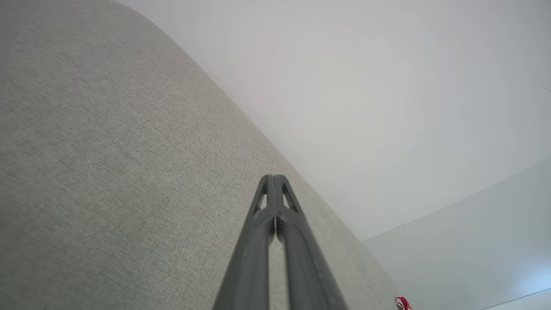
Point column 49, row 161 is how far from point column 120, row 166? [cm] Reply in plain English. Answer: Taking depth into account, point column 120, row 166 and point column 49, row 161 are 4.6 centimetres apart.
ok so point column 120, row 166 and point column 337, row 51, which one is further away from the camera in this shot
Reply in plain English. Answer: Of point column 120, row 166 and point column 337, row 51, the one farther from the camera is point column 337, row 51.
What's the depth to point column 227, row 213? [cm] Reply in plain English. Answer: From the look of it, point column 227, row 213 is 24.3 centimetres from the camera.
